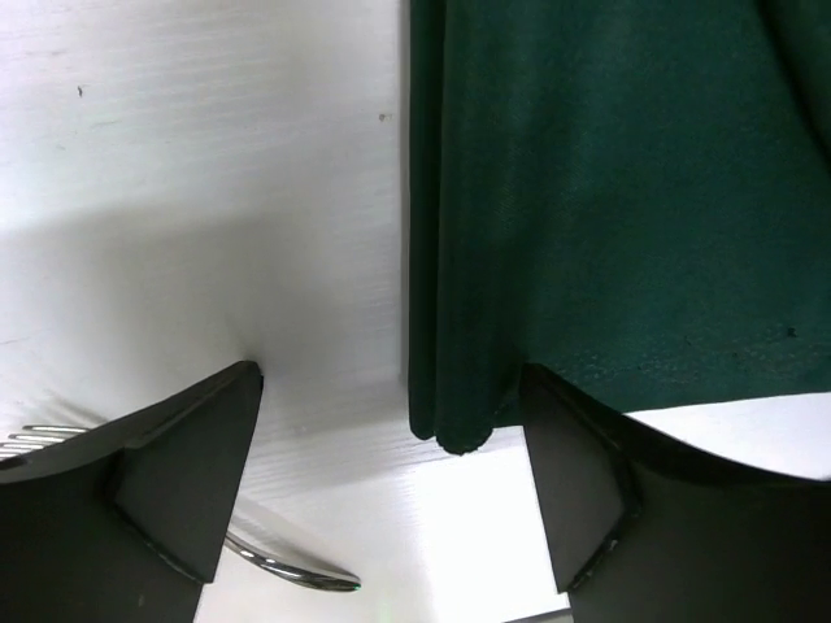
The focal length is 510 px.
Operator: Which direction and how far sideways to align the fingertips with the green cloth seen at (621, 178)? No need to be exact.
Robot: About 2 inches to the right.
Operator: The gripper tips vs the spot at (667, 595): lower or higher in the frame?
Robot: In the frame, the gripper tips appear higher than the spot at (667, 595).
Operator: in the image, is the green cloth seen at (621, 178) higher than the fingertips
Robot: Yes.
